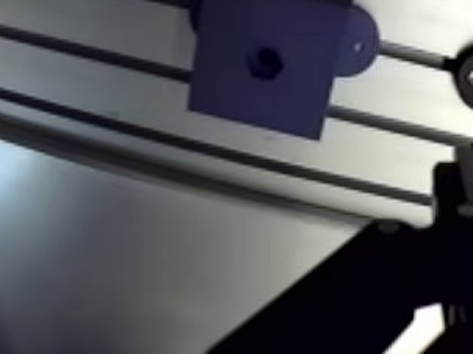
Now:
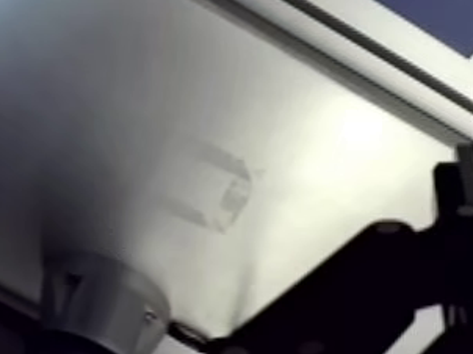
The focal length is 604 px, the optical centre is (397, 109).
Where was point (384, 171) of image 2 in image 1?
hidden
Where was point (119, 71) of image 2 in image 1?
[81, 252]
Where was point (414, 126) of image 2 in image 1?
[348, 231]
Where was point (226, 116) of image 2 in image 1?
[181, 270]
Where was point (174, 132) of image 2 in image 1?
[147, 297]
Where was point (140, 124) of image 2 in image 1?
[117, 297]
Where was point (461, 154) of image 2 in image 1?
on the gripper
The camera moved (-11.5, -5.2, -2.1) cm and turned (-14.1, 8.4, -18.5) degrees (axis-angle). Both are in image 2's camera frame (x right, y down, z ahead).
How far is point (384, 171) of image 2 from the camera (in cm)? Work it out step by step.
Same point in image 1: hidden, so can't triangulate
Estimated depth ≈ 45.9 cm
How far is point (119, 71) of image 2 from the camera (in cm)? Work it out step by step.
Same point in image 1: (81, 252)
Lens distortion: too large to triangulate
Estimated depth ≈ 40.2 cm
